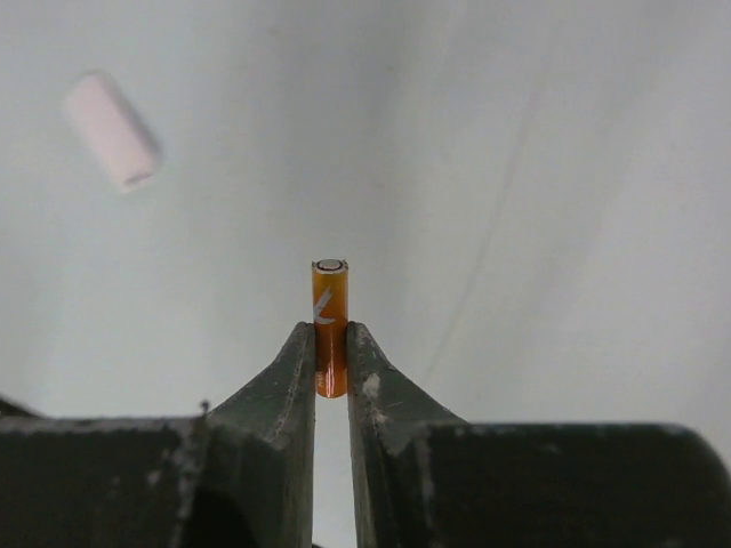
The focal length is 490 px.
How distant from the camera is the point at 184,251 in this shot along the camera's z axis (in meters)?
0.249

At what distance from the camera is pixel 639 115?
0.688 ft

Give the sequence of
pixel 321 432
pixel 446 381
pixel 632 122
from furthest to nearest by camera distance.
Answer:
pixel 446 381 > pixel 632 122 > pixel 321 432

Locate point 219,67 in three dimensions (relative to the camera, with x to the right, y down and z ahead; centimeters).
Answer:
(-7.0, -9.9, 23.1)

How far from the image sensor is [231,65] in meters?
0.230

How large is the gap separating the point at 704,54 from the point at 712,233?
72mm

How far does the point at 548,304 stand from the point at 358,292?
0.087 m

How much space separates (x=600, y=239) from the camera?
220mm

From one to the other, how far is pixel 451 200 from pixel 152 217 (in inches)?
5.96

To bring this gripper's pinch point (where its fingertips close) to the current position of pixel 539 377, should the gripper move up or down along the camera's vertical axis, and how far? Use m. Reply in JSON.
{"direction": "down", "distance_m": 0.030}

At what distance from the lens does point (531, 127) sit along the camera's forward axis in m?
0.216

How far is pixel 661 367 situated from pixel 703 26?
14.1 cm

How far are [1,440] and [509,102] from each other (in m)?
0.221

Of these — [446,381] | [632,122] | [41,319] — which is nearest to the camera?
[632,122]

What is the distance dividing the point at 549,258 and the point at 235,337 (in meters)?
0.157

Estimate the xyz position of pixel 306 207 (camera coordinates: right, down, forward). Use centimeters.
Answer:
(-2.9, -3.2, 23.6)

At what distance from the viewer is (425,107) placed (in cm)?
22.1

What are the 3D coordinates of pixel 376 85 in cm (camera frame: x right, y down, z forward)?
(0.4, -8.5, 22.2)

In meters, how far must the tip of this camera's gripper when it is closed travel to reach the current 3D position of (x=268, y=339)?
0.109

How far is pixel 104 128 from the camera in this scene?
24.1 cm

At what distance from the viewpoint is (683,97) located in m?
0.207

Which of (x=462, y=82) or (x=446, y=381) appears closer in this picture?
(x=462, y=82)

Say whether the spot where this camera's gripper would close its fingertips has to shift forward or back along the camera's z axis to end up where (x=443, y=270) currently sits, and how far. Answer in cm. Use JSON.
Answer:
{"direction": "forward", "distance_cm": 8.3}

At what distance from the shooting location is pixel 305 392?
93 mm

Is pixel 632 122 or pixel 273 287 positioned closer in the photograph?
pixel 632 122

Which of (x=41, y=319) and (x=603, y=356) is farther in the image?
(x=41, y=319)

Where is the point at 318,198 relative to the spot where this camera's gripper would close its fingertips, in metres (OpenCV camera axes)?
(-0.013, -0.054, 0.086)
